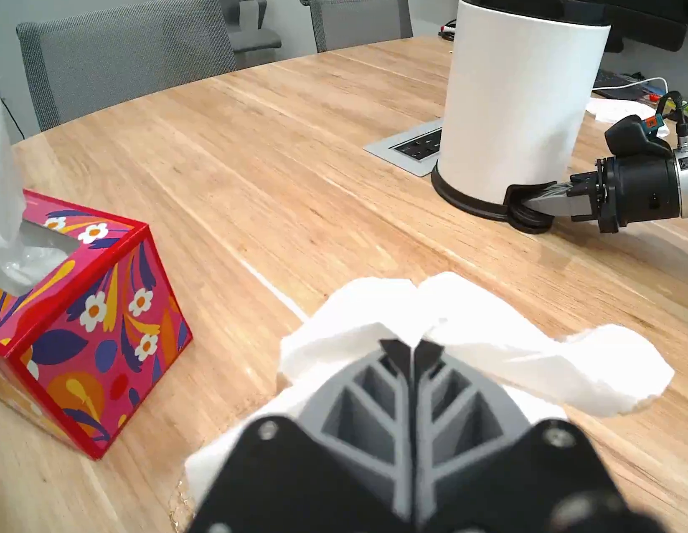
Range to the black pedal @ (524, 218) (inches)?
~17.7 in.

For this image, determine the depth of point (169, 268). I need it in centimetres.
~42.4 cm.

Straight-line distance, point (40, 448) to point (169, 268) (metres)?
~0.199 m.

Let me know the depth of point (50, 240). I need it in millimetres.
~266 mm.

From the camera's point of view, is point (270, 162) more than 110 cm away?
No.

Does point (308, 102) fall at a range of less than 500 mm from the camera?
No.

